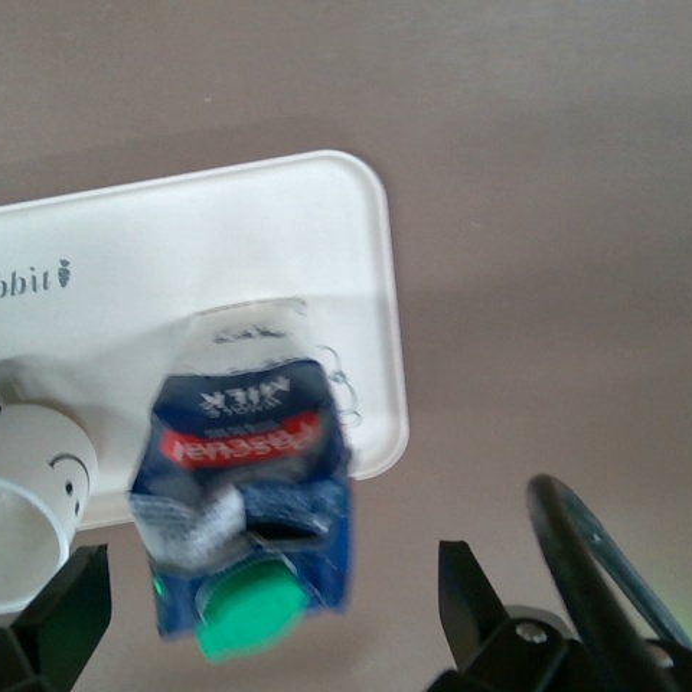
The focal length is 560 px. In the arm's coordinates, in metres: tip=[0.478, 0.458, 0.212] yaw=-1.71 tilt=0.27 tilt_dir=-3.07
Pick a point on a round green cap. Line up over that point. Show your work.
Round green cap: pixel (257, 604)
Spot straight below the gripper: (273, 531)
Gap right in the picture ≈ -0.005 m
Gap up in the picture ≈ -0.019 m
Picture right, in the arm's axes = (cos(yaw), sin(yaw)) = (cos(-1.71), sin(-1.71)) = (-0.139, -0.990)
Picture up, in the arm's axes = (-sin(yaw), cos(yaw)) = (0.990, -0.139)
Move = gap right · picture right + gap up · picture up = -0.005 · (-0.139, -0.990) + (-0.019) · (0.990, -0.139) = (-0.018, 0.008) m
Goal = tip + move = (0.478, 0.458) + (-0.018, 0.008) = (0.460, 0.466) m
Distance to move = √((-0.018)² + 0.008²) = 0.01970 m
Lined up to begin with (within 0.02 m)? 0.01970 < 0.02, so yes
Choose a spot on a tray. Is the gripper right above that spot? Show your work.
Tray: pixel (58, 302)
Spot straight below the gripper: (273, 531)
Gap right in the picture ≈ -0.129 m
Gap up in the picture ≈ 0.018 m
Picture right, in the arm's axes = (cos(yaw), sin(yaw)) = (cos(-1.71), sin(-1.71)) = (-0.139, -0.990)
Picture up, in the arm's axes = (-sin(yaw), cos(yaw)) = (0.990, -0.139)
Move = gap right · picture right + gap up · picture up = -0.129 · (-0.139, -0.990) + 0.018 · (0.990, -0.139) = (0.036, 0.125) m
Goal = tip + move = (0.478, 0.458) + (0.036, 0.125) = (0.514, 0.583) m
Distance to move = √(0.036² + 0.125²) = 0.130 m
Lined up (within 0.02 m)? 0.130 ≥ 0.02, so no
